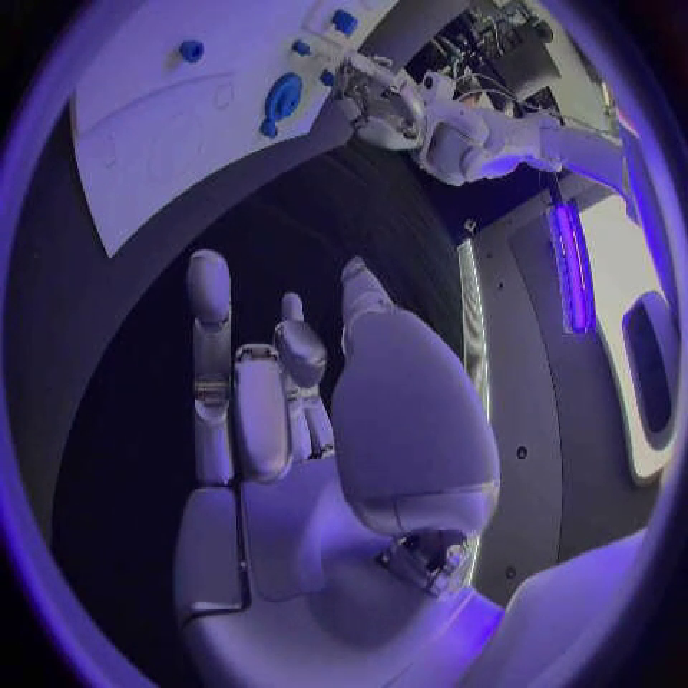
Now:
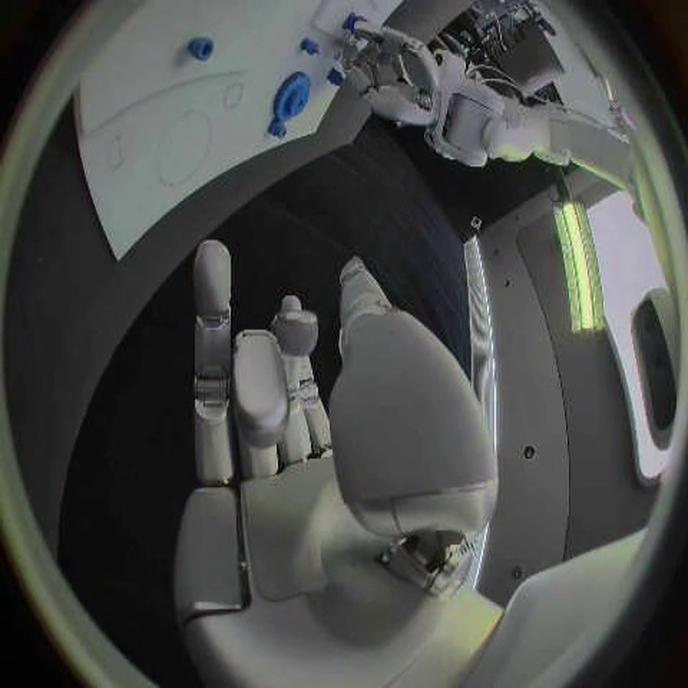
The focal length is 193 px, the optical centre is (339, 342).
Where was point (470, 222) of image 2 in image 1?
[464, 225]
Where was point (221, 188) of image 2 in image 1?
[213, 187]
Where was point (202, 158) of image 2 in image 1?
[194, 157]
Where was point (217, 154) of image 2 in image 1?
[208, 153]
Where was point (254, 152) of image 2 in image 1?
[246, 152]
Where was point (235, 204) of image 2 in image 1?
[227, 203]
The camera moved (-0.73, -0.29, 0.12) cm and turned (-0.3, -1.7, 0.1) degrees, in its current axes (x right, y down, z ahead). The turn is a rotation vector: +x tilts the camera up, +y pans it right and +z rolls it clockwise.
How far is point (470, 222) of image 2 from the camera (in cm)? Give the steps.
Match in image 1: (464, 225)
Lens distortion: too large to triangulate
Depth by eye ≈ 212.7 cm
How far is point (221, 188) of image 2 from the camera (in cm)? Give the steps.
Match in image 1: (213, 187)
Lens distortion: too large to triangulate
Depth by eye ≈ 21.4 cm
